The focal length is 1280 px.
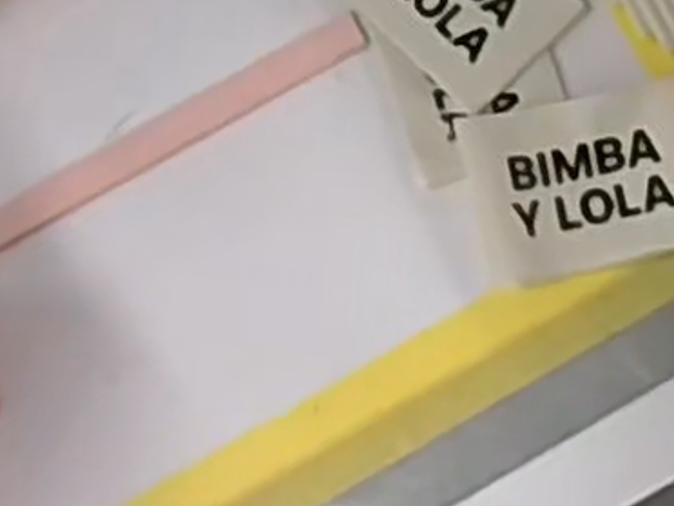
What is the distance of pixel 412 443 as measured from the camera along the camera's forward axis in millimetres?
306

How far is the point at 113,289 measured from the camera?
1.056 feet

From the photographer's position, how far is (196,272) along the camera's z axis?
32.2 centimetres

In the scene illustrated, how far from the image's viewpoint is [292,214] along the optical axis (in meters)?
0.323

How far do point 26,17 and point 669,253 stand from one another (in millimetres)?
171

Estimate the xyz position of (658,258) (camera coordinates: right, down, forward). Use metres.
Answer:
(0.078, 0.001, 0.307)

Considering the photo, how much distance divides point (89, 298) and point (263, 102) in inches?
2.58

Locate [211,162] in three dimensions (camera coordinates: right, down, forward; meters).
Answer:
(-0.032, -0.023, 0.327)

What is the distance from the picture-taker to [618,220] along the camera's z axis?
12.14 inches

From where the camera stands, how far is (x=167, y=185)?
32.7 cm

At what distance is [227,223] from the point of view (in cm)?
32.4

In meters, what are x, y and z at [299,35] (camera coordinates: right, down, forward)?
(-0.009, -0.055, 0.327)

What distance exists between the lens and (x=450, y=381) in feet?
1.012

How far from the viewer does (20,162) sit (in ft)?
1.072

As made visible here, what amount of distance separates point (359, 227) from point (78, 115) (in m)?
0.076

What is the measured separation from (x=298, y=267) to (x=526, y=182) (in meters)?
0.060

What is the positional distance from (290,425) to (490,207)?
7.2cm
